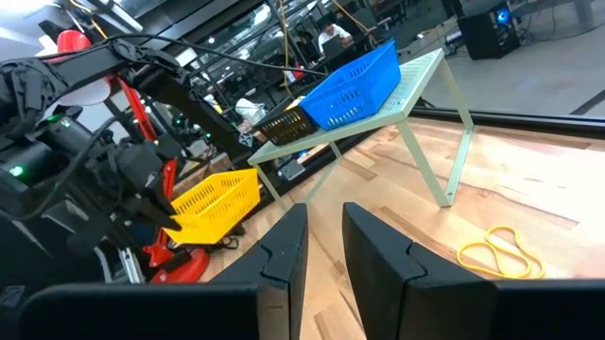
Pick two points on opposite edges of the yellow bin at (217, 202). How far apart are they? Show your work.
Real span ≈ 15.8 cm
Opposite edges: (172, 239), (256, 176)
Span in the image = √((256 − 172)² + (239 − 176)²) = 105 px
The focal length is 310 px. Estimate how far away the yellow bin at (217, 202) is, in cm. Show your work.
Depth = focal length × real span ÷ span in the image = 310 × 15.8 ÷ 105 = 46.6 cm
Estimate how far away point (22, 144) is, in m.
0.325
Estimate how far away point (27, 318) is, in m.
0.033
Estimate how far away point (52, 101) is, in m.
0.357
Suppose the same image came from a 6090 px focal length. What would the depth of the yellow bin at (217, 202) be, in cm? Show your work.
Depth = focal length × real span ÷ span in the image = 6090 × 15.8 ÷ 105 = 916.4 cm
